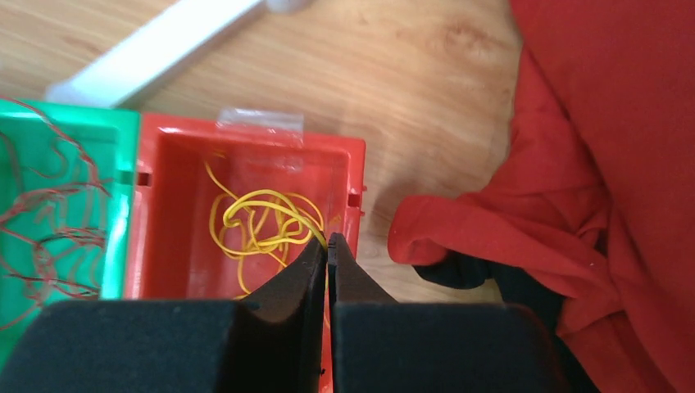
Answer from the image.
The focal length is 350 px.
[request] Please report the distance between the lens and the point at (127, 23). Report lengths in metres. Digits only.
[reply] 0.253
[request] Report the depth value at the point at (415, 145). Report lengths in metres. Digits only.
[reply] 0.281
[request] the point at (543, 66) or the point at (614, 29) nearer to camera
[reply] point at (614, 29)
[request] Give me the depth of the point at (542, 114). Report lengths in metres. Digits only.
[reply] 0.251
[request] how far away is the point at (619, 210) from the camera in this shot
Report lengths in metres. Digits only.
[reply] 0.213
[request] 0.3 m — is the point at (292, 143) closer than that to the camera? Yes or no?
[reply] Yes
